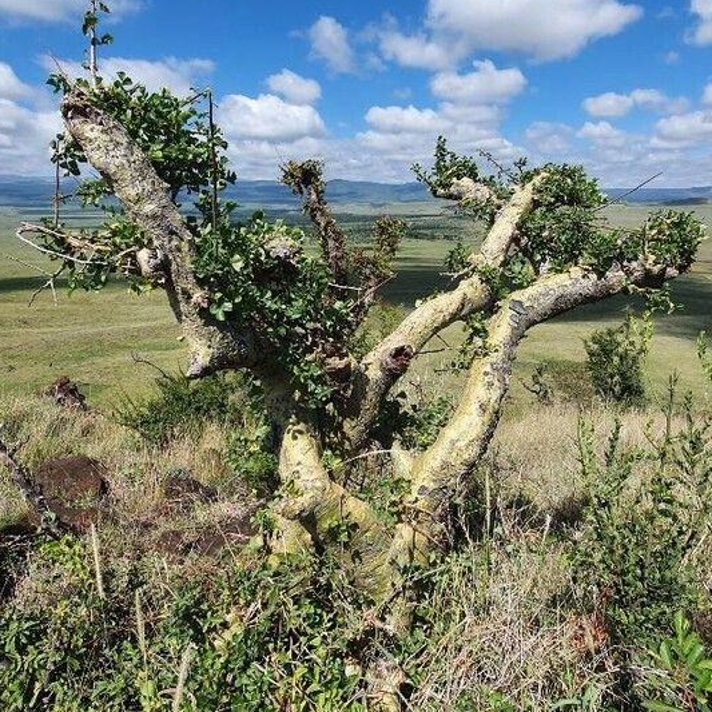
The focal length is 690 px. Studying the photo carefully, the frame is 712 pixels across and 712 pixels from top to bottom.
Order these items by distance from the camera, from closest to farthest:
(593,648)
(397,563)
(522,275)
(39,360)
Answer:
(593,648) < (397,563) < (522,275) < (39,360)

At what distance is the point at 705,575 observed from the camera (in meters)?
6.41

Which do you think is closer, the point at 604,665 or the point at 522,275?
the point at 604,665

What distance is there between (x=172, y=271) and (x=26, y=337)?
105ft

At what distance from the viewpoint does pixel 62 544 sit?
6364 mm

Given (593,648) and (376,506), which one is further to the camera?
(376,506)

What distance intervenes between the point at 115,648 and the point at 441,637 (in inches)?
111

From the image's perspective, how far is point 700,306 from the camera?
59152 millimetres

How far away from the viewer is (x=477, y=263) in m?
7.66

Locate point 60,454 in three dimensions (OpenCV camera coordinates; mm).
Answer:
(-5653, 1893, 13001)

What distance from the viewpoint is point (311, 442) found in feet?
20.7

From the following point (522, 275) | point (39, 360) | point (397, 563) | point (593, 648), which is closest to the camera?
point (593, 648)

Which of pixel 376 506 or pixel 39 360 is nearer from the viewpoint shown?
pixel 376 506

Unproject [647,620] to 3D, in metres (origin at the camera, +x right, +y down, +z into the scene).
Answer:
(2.10, 1.91, 4.98)

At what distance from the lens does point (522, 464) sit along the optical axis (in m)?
11.5

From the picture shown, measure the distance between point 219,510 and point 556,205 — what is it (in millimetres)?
5967

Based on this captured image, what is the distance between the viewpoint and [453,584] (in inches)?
240

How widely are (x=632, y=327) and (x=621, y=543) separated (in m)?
1.96

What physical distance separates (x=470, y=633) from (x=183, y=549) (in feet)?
13.7

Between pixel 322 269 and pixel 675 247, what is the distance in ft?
13.3

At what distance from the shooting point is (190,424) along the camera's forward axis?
14.3 m

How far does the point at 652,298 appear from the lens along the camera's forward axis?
7716 mm

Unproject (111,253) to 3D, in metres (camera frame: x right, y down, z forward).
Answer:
(-2.05, -0.86, 5.73)
